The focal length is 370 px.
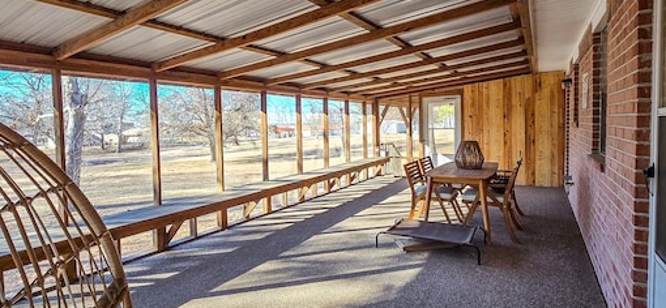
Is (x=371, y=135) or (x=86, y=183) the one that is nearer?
(x=86, y=183)

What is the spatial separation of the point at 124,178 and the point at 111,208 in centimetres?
77

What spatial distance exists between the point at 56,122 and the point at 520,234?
4747mm

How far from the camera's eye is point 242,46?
3412 mm

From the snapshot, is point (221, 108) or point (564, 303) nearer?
point (564, 303)

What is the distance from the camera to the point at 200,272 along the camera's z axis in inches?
130

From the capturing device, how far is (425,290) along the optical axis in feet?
9.22

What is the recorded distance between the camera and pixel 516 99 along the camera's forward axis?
23.5 ft

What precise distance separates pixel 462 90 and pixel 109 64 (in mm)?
6620

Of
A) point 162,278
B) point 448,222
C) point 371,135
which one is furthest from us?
point 371,135

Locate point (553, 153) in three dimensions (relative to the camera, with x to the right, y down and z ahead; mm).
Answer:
(4077, -20, 6869)

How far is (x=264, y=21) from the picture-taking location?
10.2 feet

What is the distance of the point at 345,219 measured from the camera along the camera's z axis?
16.3 ft

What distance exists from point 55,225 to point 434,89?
7180 millimetres

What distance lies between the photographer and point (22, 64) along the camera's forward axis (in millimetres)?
3042

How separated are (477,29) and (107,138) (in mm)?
5050

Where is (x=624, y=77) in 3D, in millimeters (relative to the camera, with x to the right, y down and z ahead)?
(1612, -424, 2036)

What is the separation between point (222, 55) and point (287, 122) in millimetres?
3122

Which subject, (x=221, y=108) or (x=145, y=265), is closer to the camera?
(x=145, y=265)

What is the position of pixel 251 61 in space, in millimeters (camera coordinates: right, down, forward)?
(-1002, -1133, 4481)

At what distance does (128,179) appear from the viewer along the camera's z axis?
5.12 metres

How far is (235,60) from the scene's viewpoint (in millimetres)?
4348

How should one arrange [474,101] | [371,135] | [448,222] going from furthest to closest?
1. [371,135]
2. [474,101]
3. [448,222]
